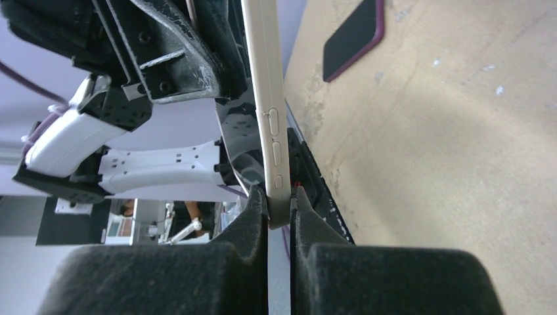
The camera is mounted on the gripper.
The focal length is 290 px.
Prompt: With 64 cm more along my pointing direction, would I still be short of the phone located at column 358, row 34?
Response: no

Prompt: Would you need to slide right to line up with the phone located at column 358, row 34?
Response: yes

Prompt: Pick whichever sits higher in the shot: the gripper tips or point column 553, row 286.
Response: the gripper tips

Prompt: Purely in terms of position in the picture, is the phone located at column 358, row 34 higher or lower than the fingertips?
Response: higher

